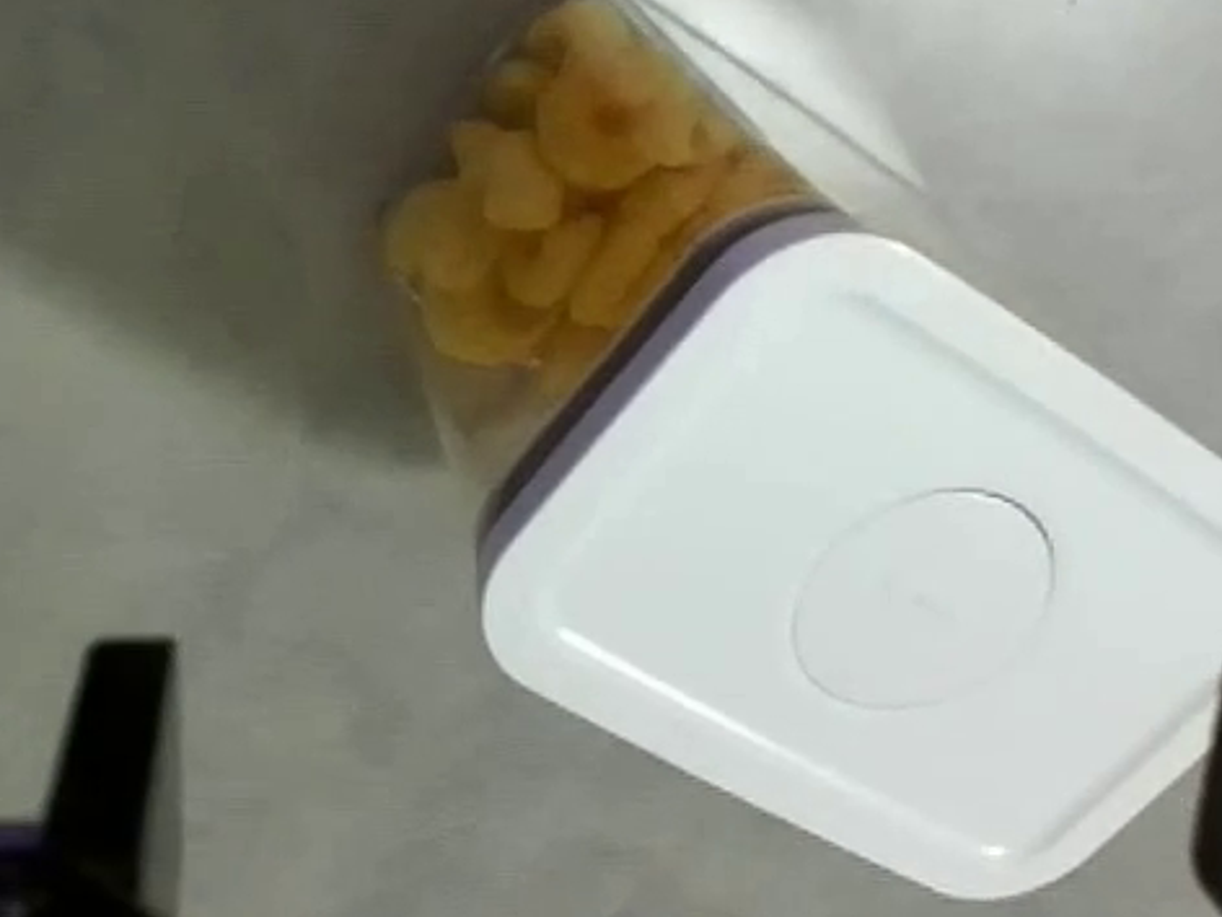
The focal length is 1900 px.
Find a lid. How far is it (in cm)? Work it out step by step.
Location: (886, 573)
Endpoints: (755, 801), (1060, 350)
Apparent span = sqrt((1060 - 755)^2 + (801 - 350)^2) = 544 px
Real span: about 10.7 cm
Depth = focal length * real span / apparent span = 1900 * 10.7 / 544 = 37.4 cm
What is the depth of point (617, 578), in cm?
34.8
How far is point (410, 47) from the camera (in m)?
0.456
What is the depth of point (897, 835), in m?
0.395
